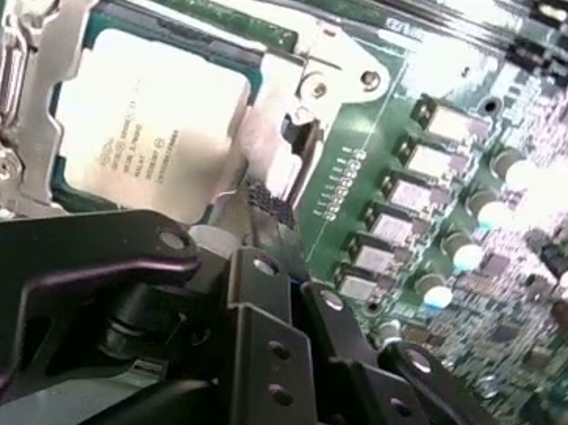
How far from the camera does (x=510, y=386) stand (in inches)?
8.31

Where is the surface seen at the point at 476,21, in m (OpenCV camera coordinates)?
(0.044, -0.044, 0.155)

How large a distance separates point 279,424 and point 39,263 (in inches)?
1.63

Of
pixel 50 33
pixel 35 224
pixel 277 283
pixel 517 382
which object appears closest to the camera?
pixel 35 224

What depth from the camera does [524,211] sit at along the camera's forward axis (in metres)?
0.181

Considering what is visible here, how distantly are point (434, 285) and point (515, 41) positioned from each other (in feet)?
0.220

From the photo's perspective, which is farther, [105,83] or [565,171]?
[565,171]

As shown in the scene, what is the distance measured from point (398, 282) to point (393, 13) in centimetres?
7.7

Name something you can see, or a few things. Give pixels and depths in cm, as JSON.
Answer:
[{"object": "cover", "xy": [25, 64], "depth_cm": 14.5}, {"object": "cpu", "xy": [157, 113], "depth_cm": 15.0}]

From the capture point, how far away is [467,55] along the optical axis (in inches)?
6.28

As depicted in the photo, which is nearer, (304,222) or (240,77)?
(240,77)

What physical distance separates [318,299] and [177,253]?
1.25 inches

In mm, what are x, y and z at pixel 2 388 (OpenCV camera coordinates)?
(-32, 20, 66)

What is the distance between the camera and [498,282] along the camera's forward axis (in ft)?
0.628

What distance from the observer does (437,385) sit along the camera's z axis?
11.7 cm

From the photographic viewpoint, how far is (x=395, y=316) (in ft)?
0.637

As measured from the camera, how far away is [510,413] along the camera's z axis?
216mm

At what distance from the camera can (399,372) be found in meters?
0.116
